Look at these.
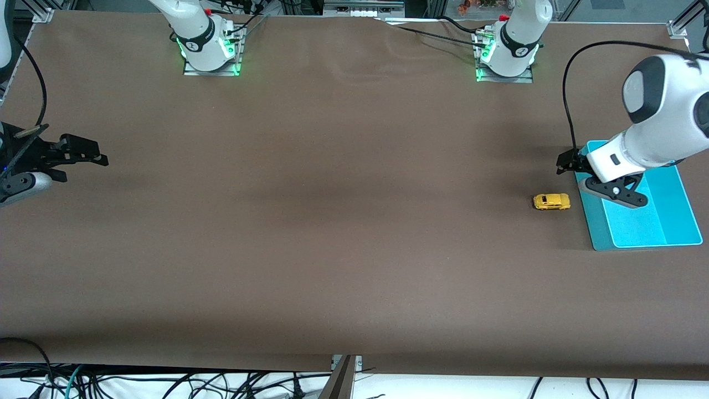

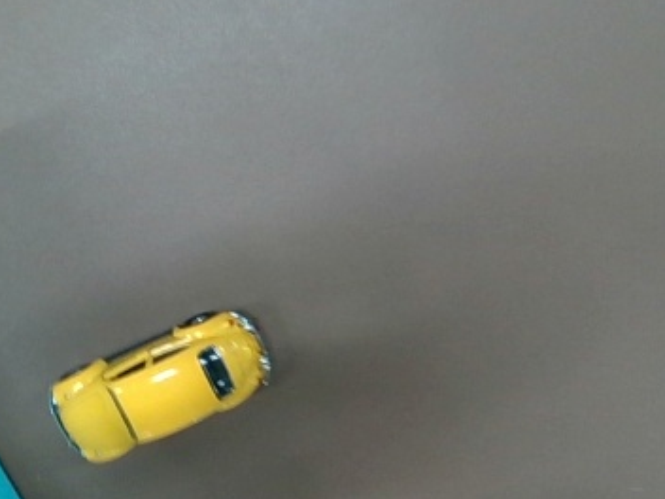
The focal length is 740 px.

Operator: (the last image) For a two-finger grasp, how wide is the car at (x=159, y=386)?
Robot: approximately 4.5 cm
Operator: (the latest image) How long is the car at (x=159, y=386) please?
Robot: approximately 10.5 cm
